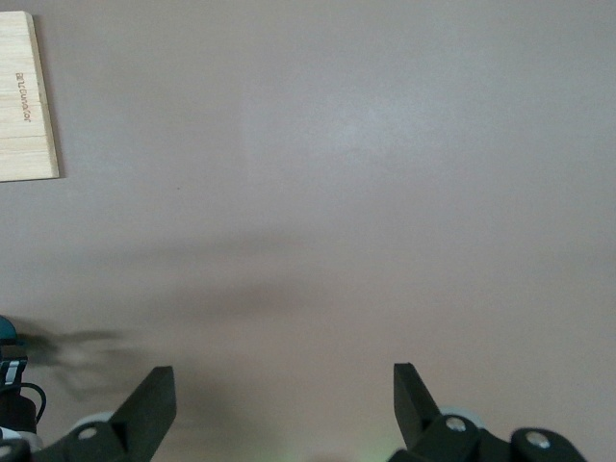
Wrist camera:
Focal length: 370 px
1. how far is it the point at (193, 179) to the point at (211, 306)
I need it in cm.
It comes to 21.0 centimeters.
2. Distance, the point at (132, 96) to the point at (323, 367), in cm?
approx 53.3 centimeters
3. Depth estimate for the point at (193, 179), please. I need it in cm.
It's 58.5 centimeters away.
4. Depth of the point at (555, 378) from the viewer, in cm?
I'd say 64.2 centimeters.
5. how far the point at (346, 301) from the point at (555, 378)
I need it in cm.
Around 39.4 centimeters, point to point.
